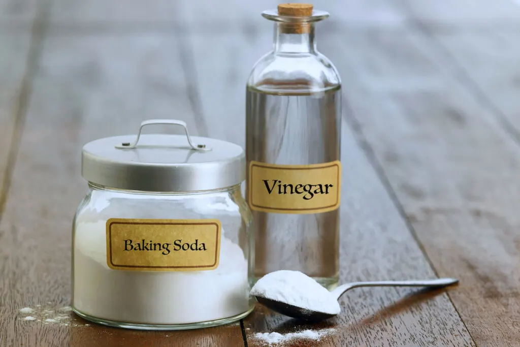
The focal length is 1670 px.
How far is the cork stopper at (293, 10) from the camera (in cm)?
109.5
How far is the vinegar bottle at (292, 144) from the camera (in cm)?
111.8
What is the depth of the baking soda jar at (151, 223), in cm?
102.8
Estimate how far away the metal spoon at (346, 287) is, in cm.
105.3
